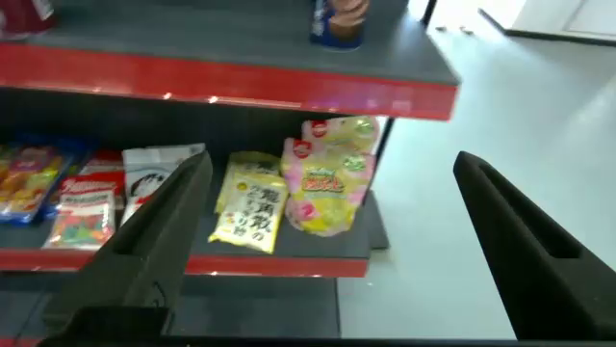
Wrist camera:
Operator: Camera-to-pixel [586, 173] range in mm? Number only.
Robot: 1770
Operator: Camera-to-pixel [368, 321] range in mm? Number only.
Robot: 1061
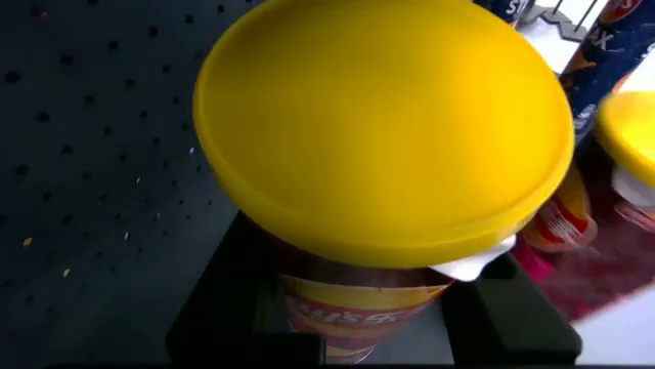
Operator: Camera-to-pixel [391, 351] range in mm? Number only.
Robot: 268
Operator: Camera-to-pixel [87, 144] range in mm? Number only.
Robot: 235
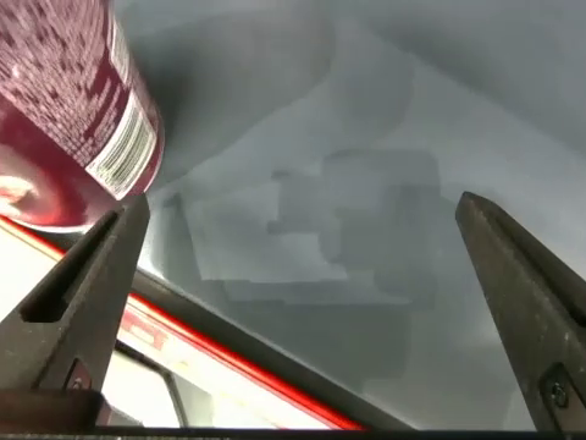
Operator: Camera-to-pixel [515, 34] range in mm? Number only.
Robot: 196
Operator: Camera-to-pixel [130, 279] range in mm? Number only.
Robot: 110
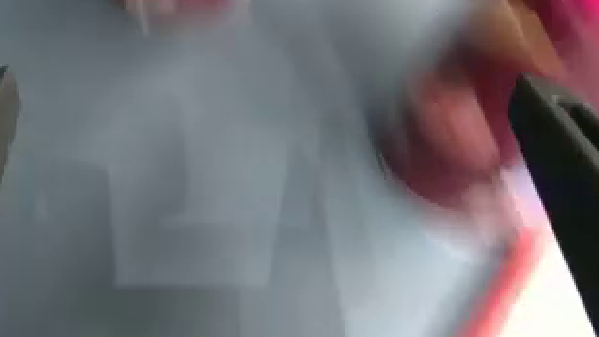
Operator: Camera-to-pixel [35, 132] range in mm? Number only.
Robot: 221
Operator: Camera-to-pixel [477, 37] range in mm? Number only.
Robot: 176
